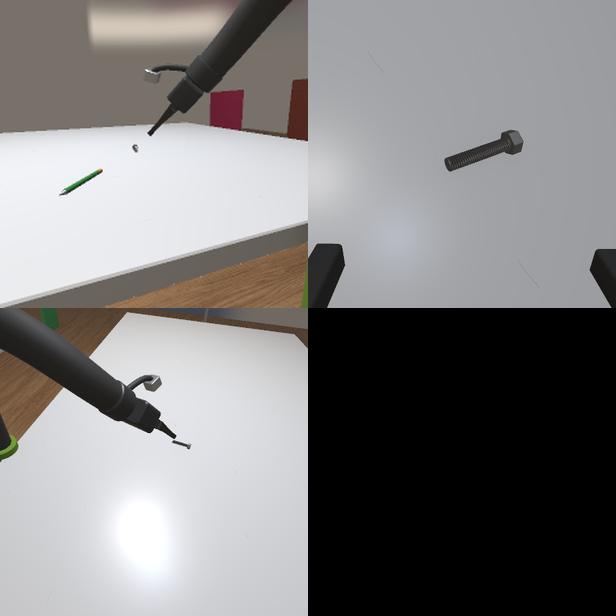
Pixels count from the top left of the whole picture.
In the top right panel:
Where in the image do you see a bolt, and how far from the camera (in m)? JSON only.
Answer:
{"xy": [506, 144], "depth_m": 0.201}

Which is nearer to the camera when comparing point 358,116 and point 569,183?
point 358,116

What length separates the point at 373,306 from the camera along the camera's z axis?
6.15 inches

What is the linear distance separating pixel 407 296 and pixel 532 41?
0.23 meters

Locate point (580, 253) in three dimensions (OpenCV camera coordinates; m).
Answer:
(0.081, 0.069, 0.201)

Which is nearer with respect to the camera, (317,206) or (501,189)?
(317,206)

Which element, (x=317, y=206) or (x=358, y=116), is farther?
(x=358, y=116)

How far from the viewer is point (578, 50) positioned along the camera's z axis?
0.888 ft

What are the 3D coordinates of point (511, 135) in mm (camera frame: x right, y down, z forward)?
(34, -13, 201)

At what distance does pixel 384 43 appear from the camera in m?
0.22

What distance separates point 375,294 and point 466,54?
185mm

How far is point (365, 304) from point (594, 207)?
0.554ft

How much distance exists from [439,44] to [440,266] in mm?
167

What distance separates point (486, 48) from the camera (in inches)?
9.54

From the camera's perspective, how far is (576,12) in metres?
0.29

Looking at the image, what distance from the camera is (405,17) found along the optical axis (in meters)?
0.23

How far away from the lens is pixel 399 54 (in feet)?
0.71

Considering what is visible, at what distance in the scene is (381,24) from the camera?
0.728ft
